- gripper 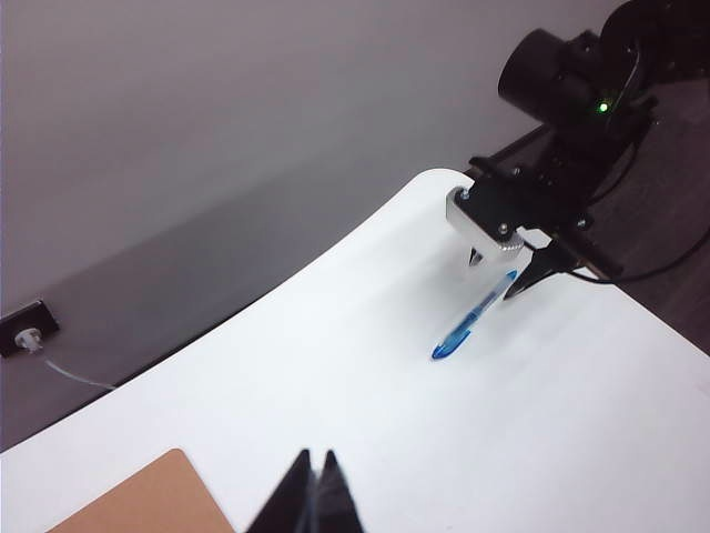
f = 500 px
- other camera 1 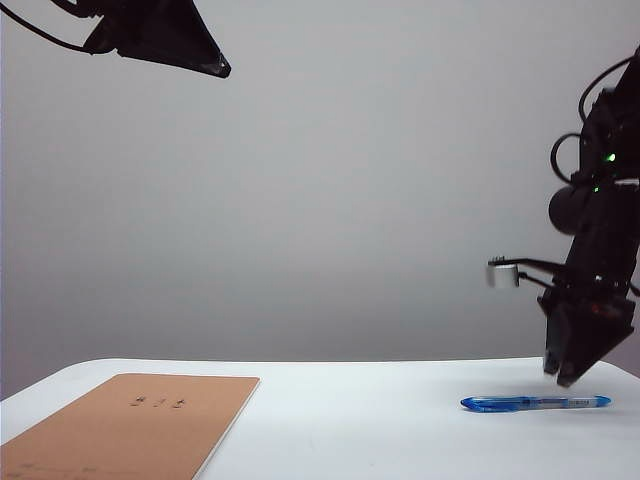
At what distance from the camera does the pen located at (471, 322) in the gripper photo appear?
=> 0.506 m
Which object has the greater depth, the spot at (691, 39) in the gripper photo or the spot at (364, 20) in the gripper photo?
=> the spot at (364, 20) in the gripper photo
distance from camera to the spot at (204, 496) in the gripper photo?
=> 0.384 m
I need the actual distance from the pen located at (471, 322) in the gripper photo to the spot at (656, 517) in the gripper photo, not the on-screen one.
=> 0.220 m
